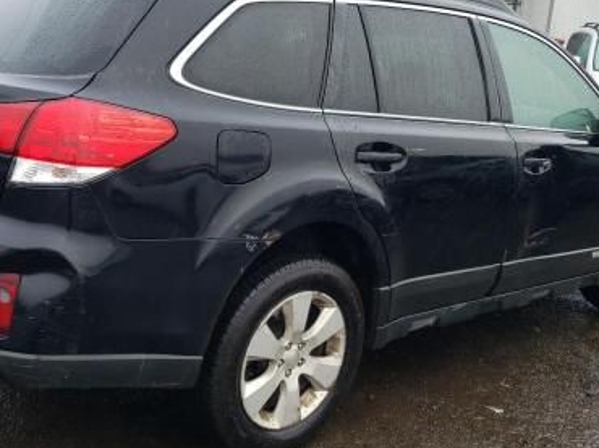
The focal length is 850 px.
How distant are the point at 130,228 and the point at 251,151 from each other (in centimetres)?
50

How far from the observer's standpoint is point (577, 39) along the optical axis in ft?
38.2

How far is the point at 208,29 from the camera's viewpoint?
286cm

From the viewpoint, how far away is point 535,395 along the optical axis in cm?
406

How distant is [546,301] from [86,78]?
3.66 metres

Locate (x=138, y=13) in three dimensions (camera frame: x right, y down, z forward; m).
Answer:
(-0.53, -0.69, 2.76)

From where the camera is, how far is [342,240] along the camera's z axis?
10.8 feet

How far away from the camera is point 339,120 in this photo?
3178 mm

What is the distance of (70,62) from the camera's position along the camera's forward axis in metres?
2.69

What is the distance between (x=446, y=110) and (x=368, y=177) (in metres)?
0.64

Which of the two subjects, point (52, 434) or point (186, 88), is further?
point (52, 434)

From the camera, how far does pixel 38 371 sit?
2613 millimetres

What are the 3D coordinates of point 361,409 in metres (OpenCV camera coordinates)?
(0.27, 0.81, 3.73)

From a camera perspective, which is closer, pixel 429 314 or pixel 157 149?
pixel 157 149

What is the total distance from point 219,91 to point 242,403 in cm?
110

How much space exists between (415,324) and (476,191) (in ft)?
2.06

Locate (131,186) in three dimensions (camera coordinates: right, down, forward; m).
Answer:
(-0.52, -0.11, 2.59)

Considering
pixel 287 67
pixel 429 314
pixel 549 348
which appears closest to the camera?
pixel 287 67

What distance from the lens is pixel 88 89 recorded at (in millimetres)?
2592

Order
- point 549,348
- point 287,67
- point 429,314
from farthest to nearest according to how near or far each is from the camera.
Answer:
point 549,348 → point 429,314 → point 287,67

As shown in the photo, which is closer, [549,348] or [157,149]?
[157,149]

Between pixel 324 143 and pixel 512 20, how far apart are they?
156cm

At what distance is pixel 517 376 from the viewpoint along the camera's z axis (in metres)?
4.26
